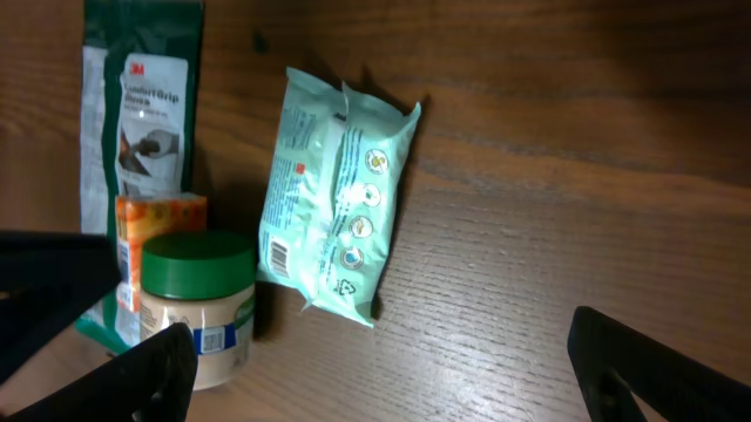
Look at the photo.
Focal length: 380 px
- depth from camera for the green lid
Answer in centimeters. Format: JSON
- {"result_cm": 21}
- Please compute the straight-line distance between the green lid near (196,263) and the pale green packet near (345,134). Answer in centimeters. Format: JSON
- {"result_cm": 11}
- How long do you think the pale green packet is, in centimeters? Format: JSON
- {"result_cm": 12}
- How far does the pale green packet lie from the point of view of this shot, in centimeters? Format: JSON
- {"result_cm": 19}
